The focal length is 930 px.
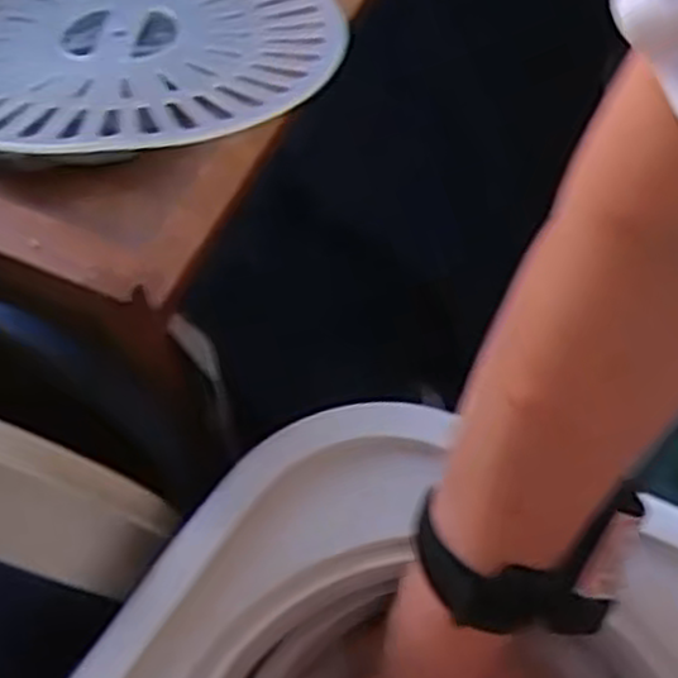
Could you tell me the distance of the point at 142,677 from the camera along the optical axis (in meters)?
0.409

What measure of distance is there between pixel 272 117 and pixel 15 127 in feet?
0.370

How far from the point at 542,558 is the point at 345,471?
123 millimetres

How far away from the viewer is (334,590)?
1.486 ft

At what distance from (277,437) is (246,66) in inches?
7.28

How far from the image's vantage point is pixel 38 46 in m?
0.486

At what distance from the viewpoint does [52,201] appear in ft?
1.554

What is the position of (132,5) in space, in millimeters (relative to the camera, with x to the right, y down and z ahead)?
(-108, -178, 515)

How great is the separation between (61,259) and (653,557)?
297 millimetres

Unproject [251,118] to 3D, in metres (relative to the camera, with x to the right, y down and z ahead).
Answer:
(-0.038, -0.100, 0.429)

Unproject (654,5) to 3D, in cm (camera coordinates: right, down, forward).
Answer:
(7.5, -7.9, 21.6)

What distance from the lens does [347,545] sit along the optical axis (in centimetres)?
44.5

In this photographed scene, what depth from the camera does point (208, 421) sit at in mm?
462

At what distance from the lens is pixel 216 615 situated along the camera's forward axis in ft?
1.396

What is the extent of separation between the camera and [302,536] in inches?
17.37

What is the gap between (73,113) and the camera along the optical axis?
17.24 inches

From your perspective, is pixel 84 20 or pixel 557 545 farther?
pixel 84 20

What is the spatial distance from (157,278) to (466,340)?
48.0cm

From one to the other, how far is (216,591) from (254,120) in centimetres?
21.3
